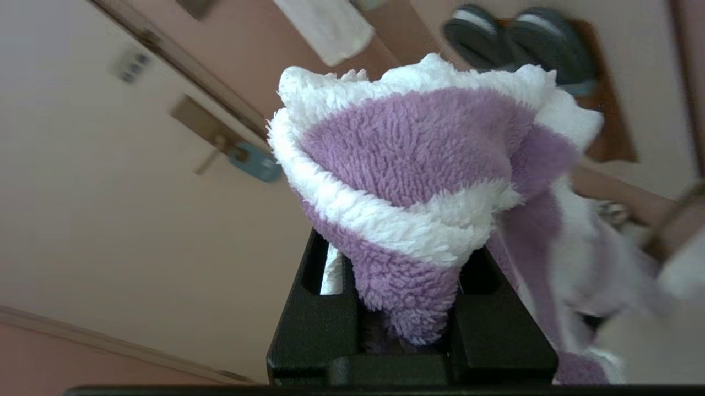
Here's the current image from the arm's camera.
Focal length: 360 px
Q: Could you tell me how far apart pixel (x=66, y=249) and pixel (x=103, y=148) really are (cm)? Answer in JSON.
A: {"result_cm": 38.0}
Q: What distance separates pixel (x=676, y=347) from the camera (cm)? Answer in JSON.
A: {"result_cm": 36.0}
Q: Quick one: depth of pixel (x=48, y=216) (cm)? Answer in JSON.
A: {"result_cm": 110.0}
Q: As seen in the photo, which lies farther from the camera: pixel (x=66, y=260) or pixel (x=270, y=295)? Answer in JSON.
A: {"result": "pixel (x=270, y=295)"}
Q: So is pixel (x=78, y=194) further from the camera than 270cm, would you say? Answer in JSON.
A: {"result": false}
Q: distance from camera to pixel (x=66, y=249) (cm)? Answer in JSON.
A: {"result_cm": 116.0}
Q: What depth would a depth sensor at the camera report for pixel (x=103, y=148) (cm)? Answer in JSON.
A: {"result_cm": 106.0}
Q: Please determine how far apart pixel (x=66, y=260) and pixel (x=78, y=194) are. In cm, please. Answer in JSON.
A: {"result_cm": 25.1}
